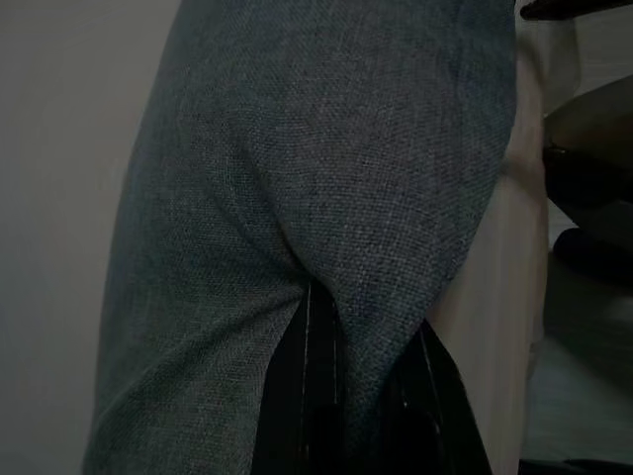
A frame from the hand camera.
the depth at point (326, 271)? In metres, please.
That's 0.081 m.
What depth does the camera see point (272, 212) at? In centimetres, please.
The camera is 10.3 cm from point (272, 212).
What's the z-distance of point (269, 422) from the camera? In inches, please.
It's about 2.5 in away.
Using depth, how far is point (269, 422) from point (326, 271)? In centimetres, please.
2.9 cm or so.
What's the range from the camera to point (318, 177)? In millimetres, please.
Maybe 87 mm.
